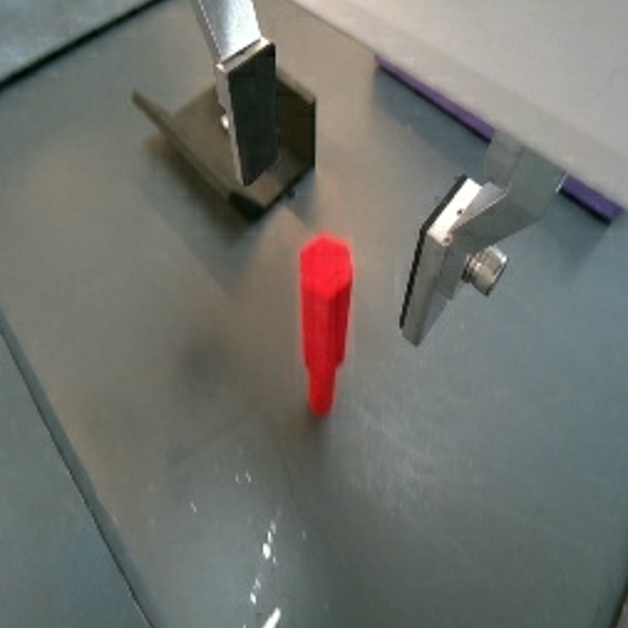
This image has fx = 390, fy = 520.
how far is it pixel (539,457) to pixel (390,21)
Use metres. 0.211 metres
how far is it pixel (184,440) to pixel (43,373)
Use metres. 0.100 metres
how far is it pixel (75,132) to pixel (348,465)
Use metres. 0.315 metres
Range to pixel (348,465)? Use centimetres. 21.7 centimetres
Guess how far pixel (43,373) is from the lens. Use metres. 0.238 metres
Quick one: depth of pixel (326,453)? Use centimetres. 22.0 centimetres
